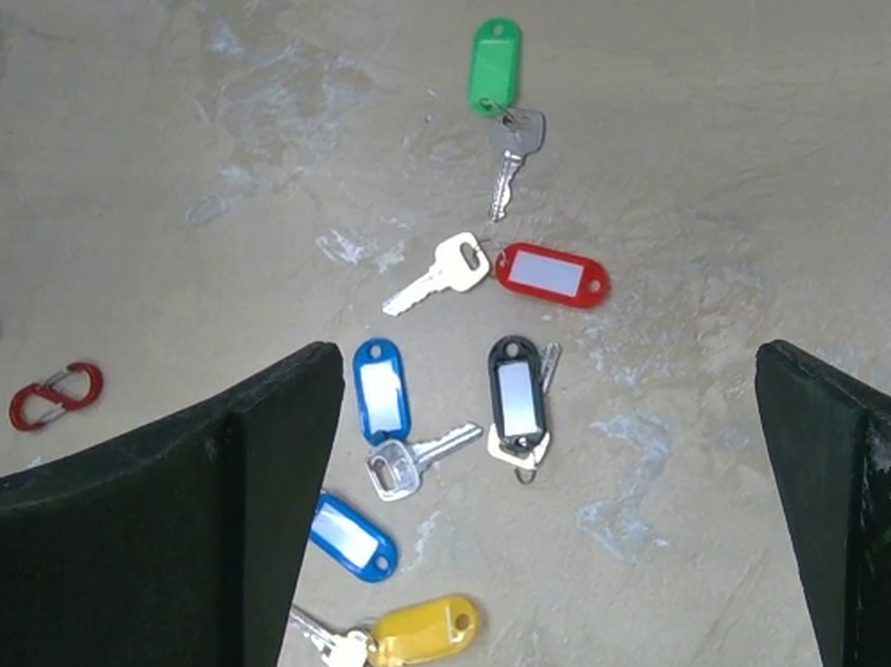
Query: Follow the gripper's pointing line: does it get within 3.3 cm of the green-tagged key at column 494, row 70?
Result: no
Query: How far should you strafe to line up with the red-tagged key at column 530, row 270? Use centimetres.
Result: left 0.8 cm
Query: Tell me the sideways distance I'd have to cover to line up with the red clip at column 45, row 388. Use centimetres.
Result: left 25.1 cm
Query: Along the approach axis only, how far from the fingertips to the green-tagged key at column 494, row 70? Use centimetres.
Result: approximately 19.5 cm
